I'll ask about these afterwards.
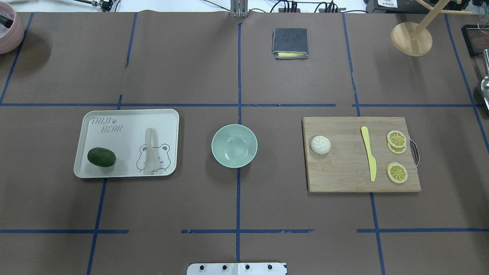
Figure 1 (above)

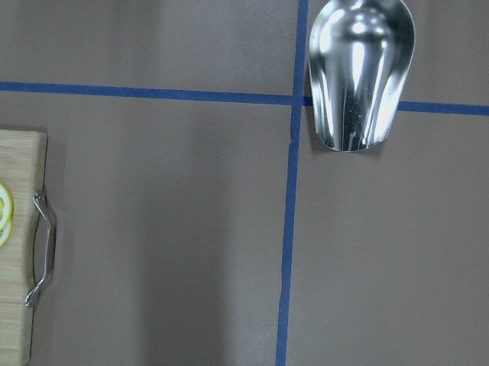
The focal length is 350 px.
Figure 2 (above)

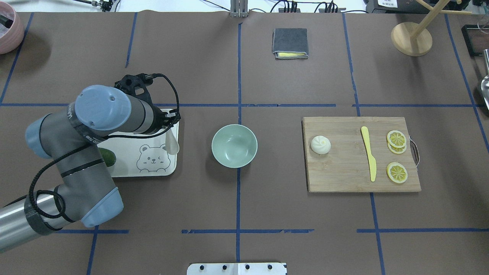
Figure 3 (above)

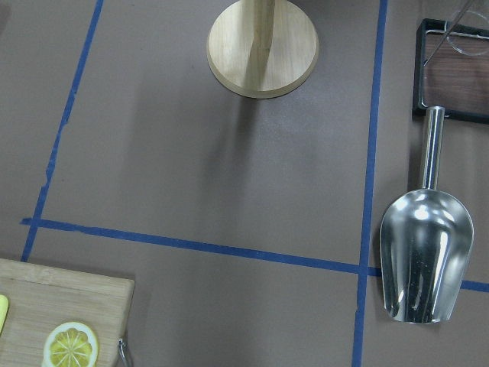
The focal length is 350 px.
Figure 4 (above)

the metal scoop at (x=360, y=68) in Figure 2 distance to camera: 33.3 centimetres
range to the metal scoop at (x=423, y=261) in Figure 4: 38.0 centimetres
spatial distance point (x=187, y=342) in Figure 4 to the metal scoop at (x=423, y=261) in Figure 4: 27.3 centimetres
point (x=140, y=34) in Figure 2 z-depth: 37.5 centimetres
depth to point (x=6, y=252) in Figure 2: 35.4 centimetres
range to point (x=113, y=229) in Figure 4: 43.1 centimetres
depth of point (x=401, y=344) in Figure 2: 35.3 centimetres
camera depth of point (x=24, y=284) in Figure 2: 35.5 centimetres
